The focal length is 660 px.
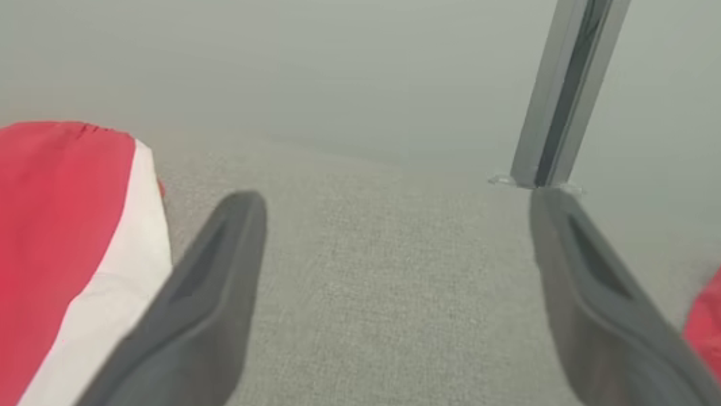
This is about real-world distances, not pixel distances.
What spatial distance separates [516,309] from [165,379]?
11.22 inches

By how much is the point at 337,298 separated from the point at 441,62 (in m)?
0.46

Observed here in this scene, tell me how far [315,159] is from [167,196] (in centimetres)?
12.2

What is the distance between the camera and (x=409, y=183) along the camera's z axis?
1.523 ft

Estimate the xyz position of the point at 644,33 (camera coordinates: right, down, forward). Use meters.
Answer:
(0.306, -0.184, 0.688)

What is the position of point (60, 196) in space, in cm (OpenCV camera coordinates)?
(-15.0, -0.4, 34.3)

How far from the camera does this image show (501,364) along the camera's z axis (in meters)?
0.30

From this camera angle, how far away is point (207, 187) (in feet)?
1.36

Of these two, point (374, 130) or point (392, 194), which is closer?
point (392, 194)

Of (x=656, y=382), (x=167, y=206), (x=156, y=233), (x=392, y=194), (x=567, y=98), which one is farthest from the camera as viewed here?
(x=567, y=98)

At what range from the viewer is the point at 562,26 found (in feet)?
2.27

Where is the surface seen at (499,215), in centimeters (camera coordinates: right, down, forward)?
(9.2, 0.8, 43.5)

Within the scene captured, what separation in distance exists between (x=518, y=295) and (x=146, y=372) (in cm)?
29.5

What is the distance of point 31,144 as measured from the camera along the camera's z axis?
1.183ft

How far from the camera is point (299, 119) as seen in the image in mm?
791

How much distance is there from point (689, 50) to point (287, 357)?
0.60 m

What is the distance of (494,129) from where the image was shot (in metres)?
0.76

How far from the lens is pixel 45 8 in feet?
2.53

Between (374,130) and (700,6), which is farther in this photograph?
(374,130)

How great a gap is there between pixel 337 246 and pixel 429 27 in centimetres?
41.4

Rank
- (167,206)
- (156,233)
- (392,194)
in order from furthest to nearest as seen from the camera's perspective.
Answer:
(392,194), (167,206), (156,233)

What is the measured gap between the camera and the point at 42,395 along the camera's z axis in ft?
0.77

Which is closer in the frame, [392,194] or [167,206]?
[167,206]
